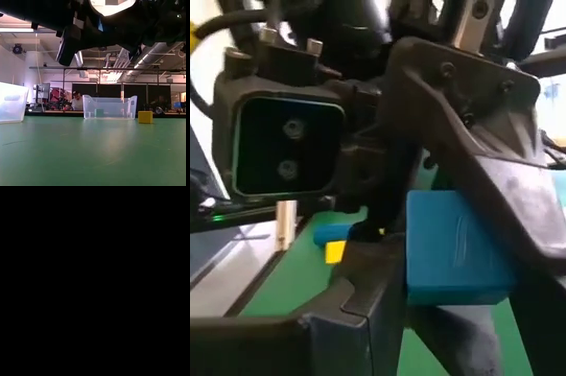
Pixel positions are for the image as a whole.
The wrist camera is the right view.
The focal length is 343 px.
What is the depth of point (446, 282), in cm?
9.1
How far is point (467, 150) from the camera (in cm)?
10.2
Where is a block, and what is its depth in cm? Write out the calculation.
Location: (453, 256)
Edges: (460, 195), (460, 304)
Size in pixels = 304 - 195 = 109 px
Physical size: about 3.2 cm
Depth = focal length * physical size / size in pixels = 343 * 3.2 / 109 = 10.1 cm
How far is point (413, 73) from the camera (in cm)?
11.4
